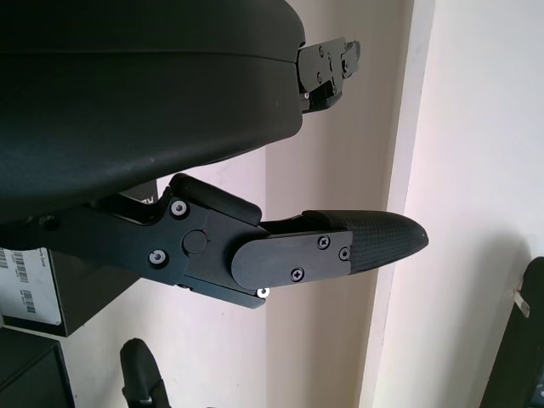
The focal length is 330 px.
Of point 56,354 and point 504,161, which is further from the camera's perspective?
point 504,161

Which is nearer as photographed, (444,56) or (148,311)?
(148,311)

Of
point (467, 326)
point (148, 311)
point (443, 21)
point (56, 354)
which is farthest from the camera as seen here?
point (467, 326)

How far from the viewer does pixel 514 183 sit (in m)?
0.515

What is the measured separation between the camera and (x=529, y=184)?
513 mm

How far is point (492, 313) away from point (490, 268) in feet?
0.327

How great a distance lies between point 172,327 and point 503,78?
1.757 ft

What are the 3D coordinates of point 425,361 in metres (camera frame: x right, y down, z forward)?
(0.316, 0.330, 0.679)

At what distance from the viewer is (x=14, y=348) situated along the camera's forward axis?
14.5cm

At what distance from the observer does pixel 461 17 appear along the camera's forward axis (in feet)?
1.470

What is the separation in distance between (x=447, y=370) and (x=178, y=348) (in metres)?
0.613

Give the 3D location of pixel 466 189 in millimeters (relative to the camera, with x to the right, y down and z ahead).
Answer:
(312, -18, 531)

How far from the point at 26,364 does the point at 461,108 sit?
0.558m

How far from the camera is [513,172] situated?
0.510 m

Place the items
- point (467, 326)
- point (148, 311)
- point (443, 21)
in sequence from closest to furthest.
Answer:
point (148, 311) → point (443, 21) → point (467, 326)

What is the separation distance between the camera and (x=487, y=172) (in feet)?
1.694

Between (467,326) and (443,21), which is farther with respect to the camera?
(467,326)

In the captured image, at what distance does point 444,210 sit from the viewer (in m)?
0.549

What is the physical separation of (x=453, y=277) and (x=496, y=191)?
6.65 inches

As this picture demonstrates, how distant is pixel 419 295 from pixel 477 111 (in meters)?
0.335

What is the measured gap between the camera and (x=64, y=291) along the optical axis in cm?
15.1

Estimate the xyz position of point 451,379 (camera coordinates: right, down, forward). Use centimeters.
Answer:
(37.6, 37.2, 68.9)

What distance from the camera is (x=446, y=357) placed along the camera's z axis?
0.667 metres
